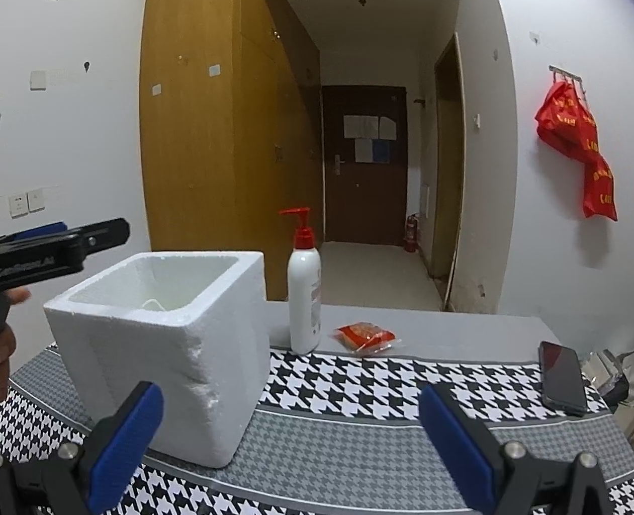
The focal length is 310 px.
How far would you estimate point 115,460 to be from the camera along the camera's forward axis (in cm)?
5.8

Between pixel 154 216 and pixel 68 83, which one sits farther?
pixel 154 216

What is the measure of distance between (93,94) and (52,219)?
0.644 meters

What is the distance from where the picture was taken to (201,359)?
0.196m

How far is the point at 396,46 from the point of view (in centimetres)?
309.2

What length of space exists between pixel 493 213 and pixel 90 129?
1985 mm

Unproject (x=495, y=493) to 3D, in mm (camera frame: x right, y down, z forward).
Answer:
(48, 57, 51)

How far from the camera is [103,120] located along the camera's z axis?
1145mm

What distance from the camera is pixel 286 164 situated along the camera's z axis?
227.6 cm

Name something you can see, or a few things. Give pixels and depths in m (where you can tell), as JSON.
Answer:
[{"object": "black phone", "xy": [561, 376]}, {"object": "small red packet", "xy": [365, 338], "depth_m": 0.423}]

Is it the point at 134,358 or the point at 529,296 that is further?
the point at 529,296

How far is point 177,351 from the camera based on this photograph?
0.613 ft

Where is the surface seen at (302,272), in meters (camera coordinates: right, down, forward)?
(-0.018, 0.019, 0.390)

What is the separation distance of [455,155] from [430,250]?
3.191ft

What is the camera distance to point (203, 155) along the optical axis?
1.411 m

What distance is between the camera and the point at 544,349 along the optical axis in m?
0.385

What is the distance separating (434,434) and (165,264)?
0.346 m

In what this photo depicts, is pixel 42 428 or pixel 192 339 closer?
pixel 192 339
